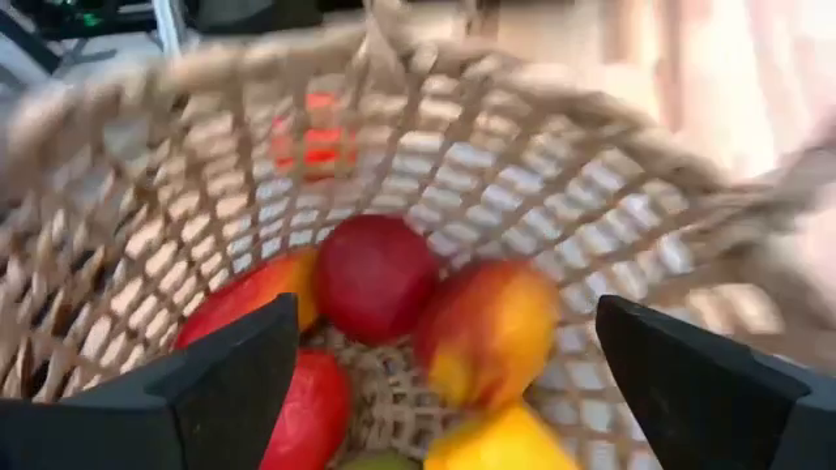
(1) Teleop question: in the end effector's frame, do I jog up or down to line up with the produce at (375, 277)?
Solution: Down.
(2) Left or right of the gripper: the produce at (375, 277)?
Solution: Left.
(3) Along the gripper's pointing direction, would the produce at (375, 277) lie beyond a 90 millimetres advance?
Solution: Yep.
